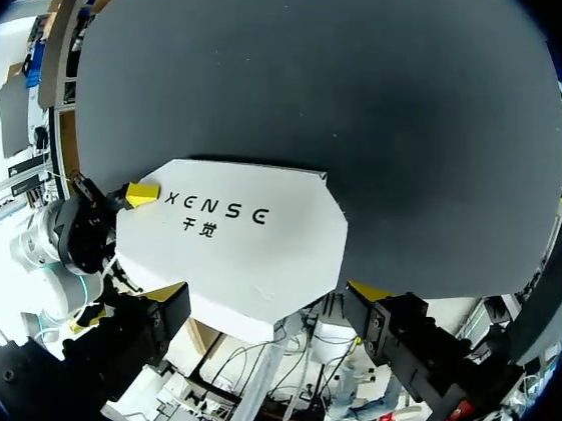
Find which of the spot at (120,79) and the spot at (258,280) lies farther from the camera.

the spot at (120,79)

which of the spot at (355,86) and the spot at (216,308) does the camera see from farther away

the spot at (355,86)

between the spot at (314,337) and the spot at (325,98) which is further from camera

the spot at (314,337)

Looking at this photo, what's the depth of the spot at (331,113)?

21.0 centimetres

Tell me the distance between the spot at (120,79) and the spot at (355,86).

43.6 centimetres

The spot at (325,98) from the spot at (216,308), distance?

22.8 centimetres

